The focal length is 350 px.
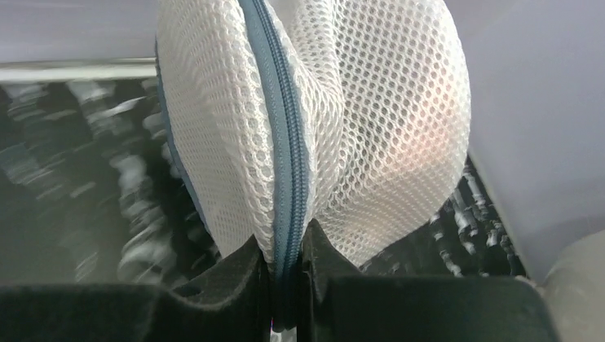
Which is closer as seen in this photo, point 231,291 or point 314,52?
point 231,291

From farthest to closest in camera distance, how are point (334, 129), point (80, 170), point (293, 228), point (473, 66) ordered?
point (473, 66), point (80, 170), point (334, 129), point (293, 228)

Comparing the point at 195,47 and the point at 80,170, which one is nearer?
the point at 195,47

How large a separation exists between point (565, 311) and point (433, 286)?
30.7 centimetres

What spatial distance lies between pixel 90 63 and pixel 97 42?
16 mm

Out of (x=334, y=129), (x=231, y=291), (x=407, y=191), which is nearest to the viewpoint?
(x=231, y=291)

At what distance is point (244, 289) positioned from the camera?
2.83 inches

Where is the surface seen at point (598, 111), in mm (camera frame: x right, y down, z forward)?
(314, -63, 369)

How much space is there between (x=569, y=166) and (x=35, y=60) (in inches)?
20.08

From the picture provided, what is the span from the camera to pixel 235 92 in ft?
0.362

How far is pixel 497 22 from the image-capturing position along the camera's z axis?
442 millimetres

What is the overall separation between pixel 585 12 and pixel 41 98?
0.498 metres

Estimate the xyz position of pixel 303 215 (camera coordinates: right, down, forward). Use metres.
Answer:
(0.000, 0.014, 0.111)

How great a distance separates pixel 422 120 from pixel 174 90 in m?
0.107

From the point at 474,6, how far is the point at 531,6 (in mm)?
63

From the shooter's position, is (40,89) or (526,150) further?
(526,150)

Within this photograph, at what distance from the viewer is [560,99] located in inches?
15.59

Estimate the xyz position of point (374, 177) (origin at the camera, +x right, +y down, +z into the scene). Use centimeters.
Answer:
(3.1, 0.3, 15.2)

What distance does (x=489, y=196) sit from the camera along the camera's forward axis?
420mm

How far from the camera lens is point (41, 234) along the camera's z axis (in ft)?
0.660

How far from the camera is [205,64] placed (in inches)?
4.80

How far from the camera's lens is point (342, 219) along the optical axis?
15.4 centimetres

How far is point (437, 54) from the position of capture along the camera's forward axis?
0.502 ft
